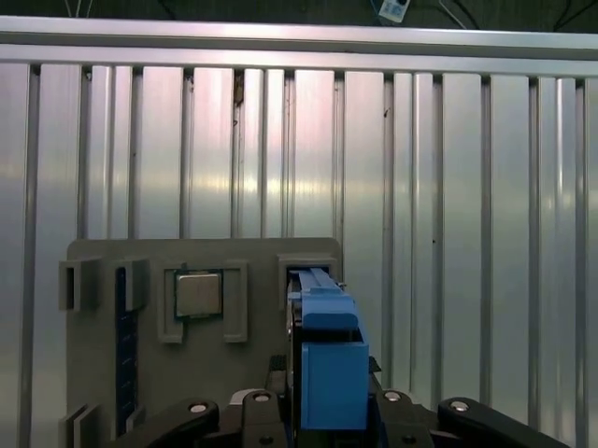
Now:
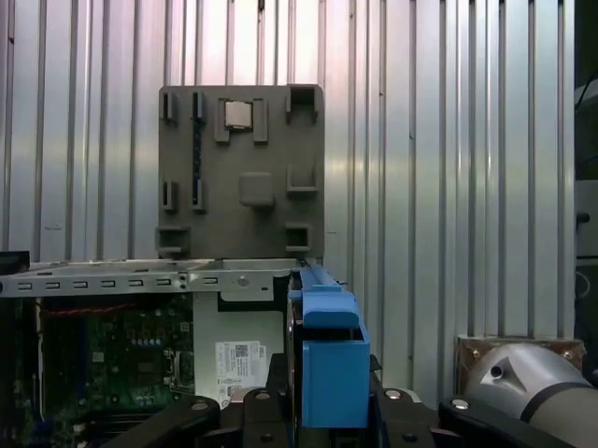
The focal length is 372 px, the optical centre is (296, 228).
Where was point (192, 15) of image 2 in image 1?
[123, 115]
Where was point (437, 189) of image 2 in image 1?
[528, 398]
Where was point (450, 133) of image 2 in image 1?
[549, 305]
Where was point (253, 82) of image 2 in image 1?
[225, 228]
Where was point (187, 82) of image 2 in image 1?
[115, 229]
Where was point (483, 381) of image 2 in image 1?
out of view
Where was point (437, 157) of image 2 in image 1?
[528, 346]
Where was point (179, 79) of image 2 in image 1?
[102, 225]
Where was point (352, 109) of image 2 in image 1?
[390, 270]
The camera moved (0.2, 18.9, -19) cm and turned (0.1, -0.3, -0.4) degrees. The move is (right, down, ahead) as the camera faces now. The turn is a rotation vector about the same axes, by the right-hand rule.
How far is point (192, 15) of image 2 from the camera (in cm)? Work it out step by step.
In image 1: (123, 115)
Lens distortion: small
Without the rotation = (123, 115) rotated by (-0.1, 0.3, 0.4) degrees = (126, 115)
Disparity in y = 115 - 15 = 100 px
Pixels from centre = 115 - 228 = -113 px
Depth = (focal length * move down - pixels from centre * move ahead) / disparity = (372 * 18.9 - (-113) * (-19)) / 100 = (7030.8 - 2147) / 100 = 4883.8 / 100 = 48.8 cm
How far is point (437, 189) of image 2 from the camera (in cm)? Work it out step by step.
In image 1: (528, 398)
Lens distortion: small
Without the rotation = (528, 398) rotated by (-0.1, 0.3, 0.4) degrees = (530, 401)
Disparity in y = 401 - 189 = 212 px
Pixels from centre = 401 - 228 = 173 px
Depth = (focal length * move down - pixels from centre * move ahead) / disparity = (372 * 18.9 - 173 * (-19)) / 212 = (7030.8 - (-3287)) / 212 = 10317.8 / 212 = 48.7 cm
